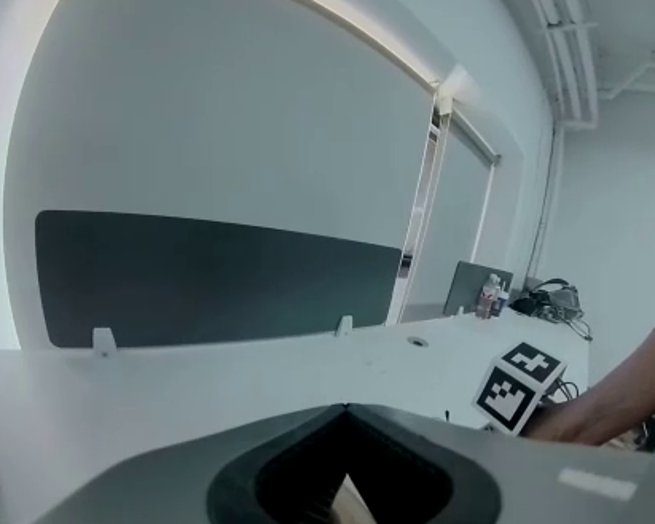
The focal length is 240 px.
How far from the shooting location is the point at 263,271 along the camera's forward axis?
48.0cm

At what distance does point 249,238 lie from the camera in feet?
1.477

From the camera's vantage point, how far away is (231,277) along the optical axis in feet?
1.476

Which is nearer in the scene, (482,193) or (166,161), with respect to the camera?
(166,161)

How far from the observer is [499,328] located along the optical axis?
896 mm

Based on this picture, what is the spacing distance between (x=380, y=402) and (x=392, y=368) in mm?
132

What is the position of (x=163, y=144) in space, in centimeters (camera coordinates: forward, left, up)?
(47.8, 37.1, 27.4)

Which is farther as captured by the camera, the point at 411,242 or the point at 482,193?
the point at 482,193

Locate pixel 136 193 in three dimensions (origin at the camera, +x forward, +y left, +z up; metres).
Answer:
(0.466, 0.426, 0.163)

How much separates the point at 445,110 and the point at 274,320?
121.9 centimetres

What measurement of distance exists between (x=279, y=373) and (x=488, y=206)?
65.66 inches

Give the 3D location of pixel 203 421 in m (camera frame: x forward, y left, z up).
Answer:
(0.272, 0.177, -0.214)

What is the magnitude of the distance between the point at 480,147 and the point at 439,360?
1.369 m

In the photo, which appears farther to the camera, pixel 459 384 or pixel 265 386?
pixel 459 384

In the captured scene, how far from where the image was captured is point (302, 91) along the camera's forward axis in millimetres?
623

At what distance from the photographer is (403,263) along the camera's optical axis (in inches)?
45.00

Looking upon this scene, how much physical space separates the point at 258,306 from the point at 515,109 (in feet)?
5.734

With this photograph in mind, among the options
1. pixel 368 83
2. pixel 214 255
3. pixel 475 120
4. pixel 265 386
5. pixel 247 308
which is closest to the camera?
pixel 265 386

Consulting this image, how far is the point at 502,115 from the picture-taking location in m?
1.007

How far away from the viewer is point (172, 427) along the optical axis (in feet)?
0.810

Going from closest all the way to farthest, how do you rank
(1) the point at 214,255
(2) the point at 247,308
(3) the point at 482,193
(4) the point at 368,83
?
(1) the point at 214,255 < (2) the point at 247,308 < (4) the point at 368,83 < (3) the point at 482,193

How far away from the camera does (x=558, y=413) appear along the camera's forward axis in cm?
14.3

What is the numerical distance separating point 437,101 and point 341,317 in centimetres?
115.0
